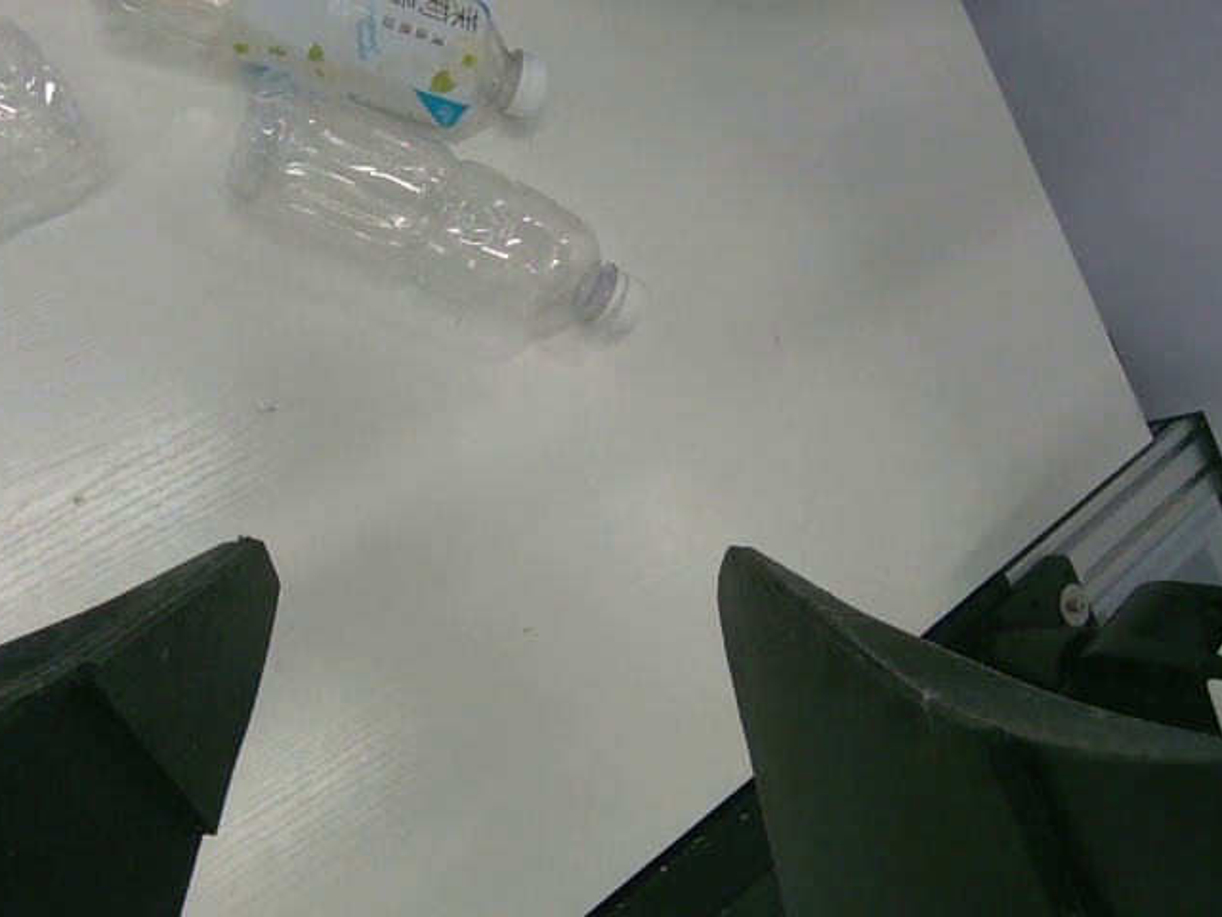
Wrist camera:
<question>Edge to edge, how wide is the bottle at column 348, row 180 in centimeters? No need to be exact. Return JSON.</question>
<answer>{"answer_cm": 6}</answer>
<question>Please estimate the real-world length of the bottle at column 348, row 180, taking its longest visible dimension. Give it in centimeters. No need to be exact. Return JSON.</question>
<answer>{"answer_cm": 22}</answer>
